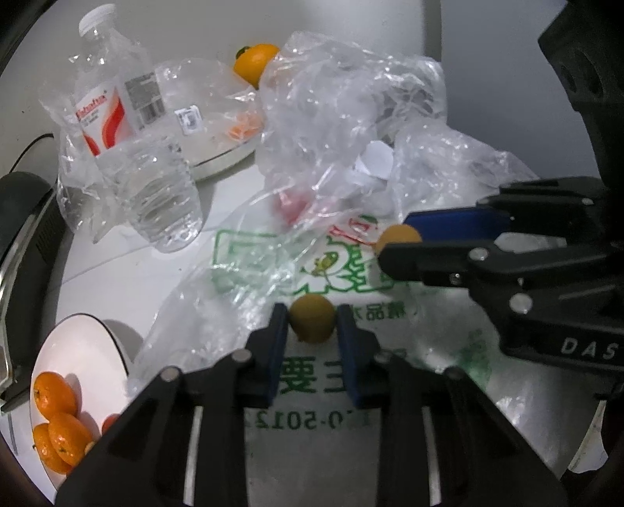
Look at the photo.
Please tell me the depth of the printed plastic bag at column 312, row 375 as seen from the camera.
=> The camera is 118 millimeters from the printed plastic bag at column 312, row 375.
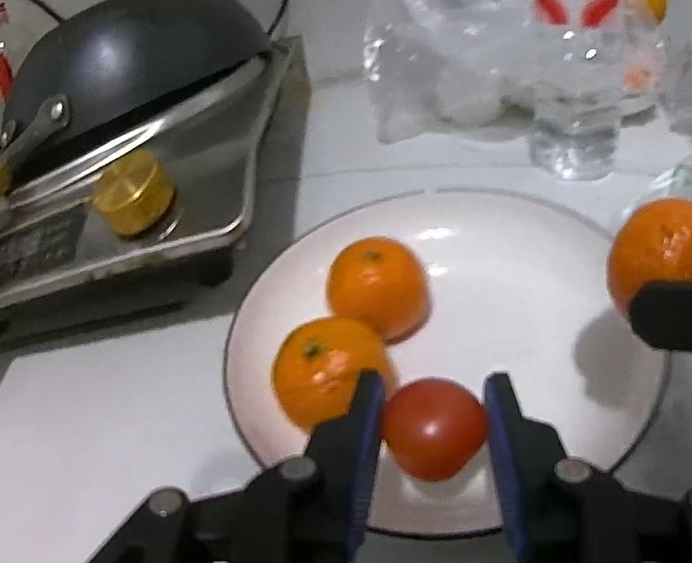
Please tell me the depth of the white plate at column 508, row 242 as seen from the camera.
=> The camera is 209 millimeters from the white plate at column 508, row 242.
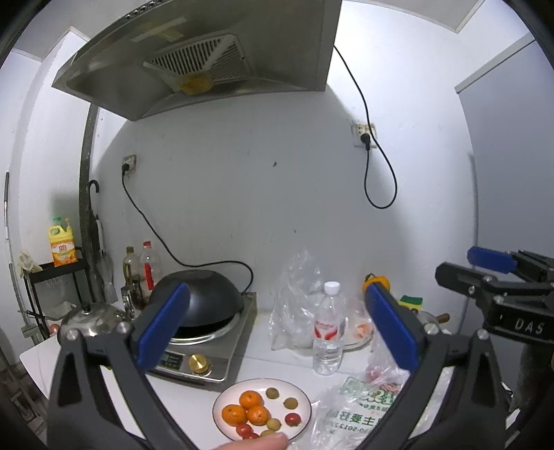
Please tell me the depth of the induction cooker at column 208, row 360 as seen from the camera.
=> The camera is 357 millimeters from the induction cooker at column 208, row 360.
